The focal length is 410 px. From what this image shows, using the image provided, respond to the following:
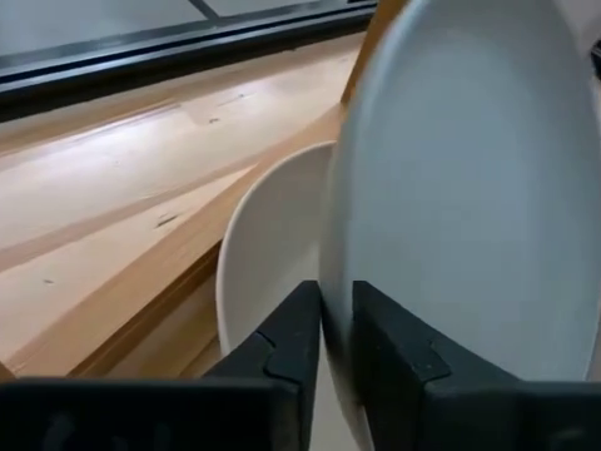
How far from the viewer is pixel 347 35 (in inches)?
15.78

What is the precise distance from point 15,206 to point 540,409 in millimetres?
242

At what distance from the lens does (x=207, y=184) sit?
0.813ft

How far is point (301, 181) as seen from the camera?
217mm

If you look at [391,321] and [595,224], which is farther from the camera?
[595,224]

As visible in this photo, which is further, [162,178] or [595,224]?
[162,178]

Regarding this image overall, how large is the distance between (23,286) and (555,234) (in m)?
0.236

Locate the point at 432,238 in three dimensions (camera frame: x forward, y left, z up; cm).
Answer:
(13.2, -4.3, -0.4)

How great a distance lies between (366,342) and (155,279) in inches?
5.08

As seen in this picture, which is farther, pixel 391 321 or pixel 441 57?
pixel 441 57

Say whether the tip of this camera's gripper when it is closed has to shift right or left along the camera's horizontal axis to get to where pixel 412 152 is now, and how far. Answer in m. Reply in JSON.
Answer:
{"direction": "right", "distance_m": 0.023}

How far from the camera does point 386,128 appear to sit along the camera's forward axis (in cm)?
11.5

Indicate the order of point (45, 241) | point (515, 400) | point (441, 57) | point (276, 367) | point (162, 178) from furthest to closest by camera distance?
point (162, 178)
point (45, 241)
point (441, 57)
point (276, 367)
point (515, 400)

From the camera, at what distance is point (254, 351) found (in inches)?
2.59

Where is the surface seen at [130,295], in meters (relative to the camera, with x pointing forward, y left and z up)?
(0.179, 0.075, -0.031)

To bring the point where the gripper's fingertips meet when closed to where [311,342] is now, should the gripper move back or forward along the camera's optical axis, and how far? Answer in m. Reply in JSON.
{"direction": "back", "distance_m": 0.039}

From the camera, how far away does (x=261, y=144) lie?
0.279 metres

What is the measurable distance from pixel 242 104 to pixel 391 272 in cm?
21.9

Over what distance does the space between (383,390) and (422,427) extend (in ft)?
0.053

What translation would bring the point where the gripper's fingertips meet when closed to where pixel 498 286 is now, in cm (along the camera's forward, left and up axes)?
(4.2, -6.4, -0.3)

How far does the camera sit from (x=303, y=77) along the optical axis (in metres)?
0.340

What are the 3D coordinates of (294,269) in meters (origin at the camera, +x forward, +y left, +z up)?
(0.216, 0.003, -0.024)

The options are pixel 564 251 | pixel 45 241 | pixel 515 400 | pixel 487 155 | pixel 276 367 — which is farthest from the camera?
pixel 45 241

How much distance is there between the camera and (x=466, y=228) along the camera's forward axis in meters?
0.142

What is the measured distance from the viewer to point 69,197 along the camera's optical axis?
21.9cm

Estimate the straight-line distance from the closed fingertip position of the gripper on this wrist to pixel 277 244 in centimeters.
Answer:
10.4

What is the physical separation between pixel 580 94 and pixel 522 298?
0.281 ft
